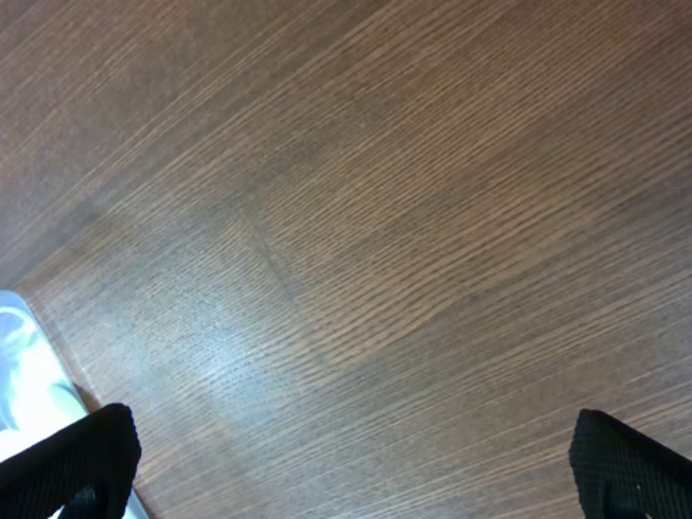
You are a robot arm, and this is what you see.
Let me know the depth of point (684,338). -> ~201 mm
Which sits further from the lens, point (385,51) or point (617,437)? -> point (385,51)
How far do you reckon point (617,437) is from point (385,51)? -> ~198 mm
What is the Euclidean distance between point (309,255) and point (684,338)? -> ~177 mm
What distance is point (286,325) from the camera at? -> ~251 mm
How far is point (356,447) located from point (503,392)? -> ~82 mm
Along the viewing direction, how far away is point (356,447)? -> ~247 mm
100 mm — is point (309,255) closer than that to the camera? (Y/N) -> N
